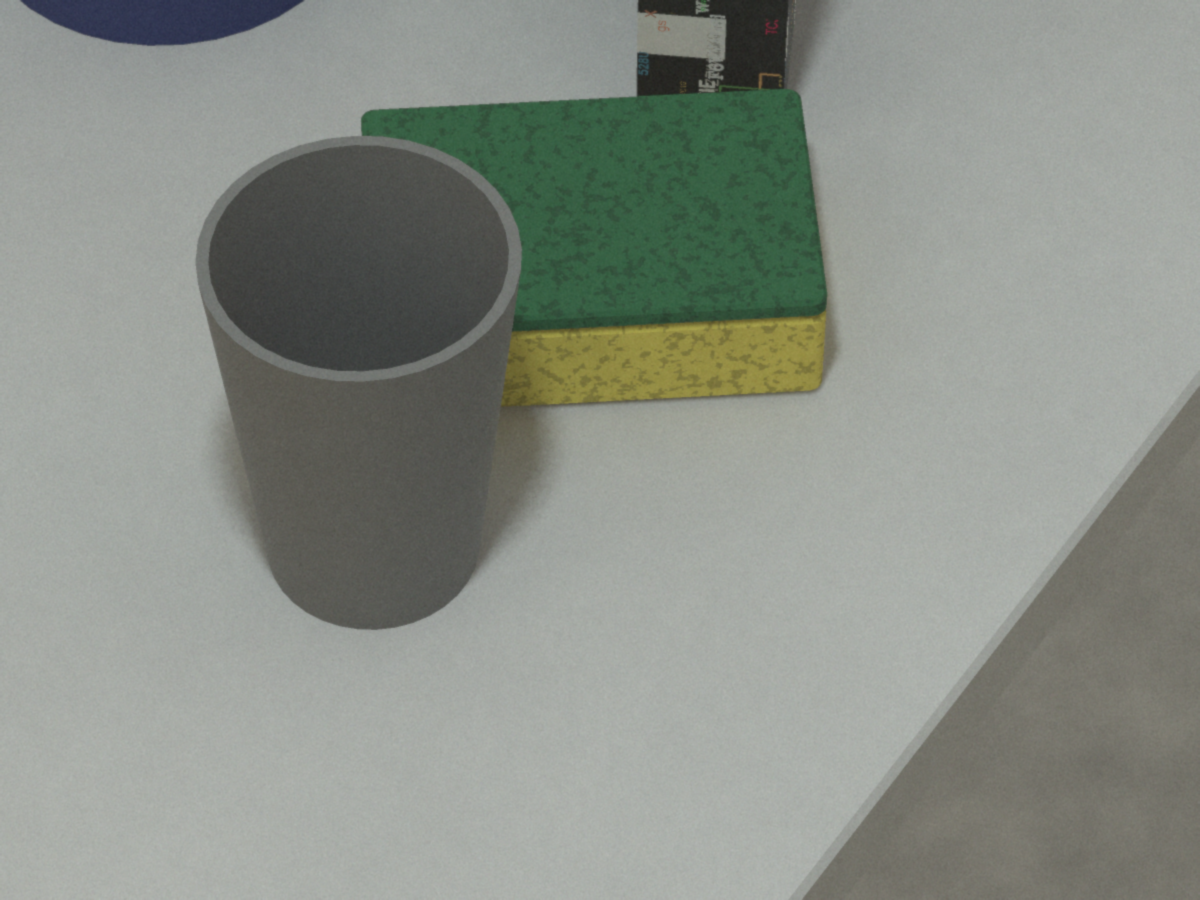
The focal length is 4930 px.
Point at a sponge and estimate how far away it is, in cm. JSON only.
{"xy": [648, 240], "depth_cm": 125.2}
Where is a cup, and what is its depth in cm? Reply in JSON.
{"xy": [364, 298], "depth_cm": 120.8}
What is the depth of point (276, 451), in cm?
116.3
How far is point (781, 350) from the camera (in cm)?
125.3
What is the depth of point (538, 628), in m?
1.220
